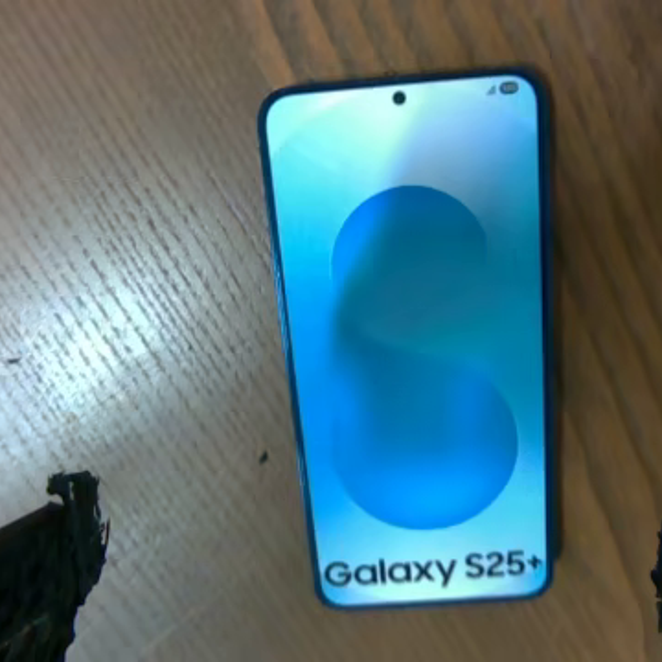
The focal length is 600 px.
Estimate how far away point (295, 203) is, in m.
0.16
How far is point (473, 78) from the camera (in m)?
0.16
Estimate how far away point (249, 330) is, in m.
0.18
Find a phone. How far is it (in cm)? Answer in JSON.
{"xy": [403, 157], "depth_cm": 16.3}
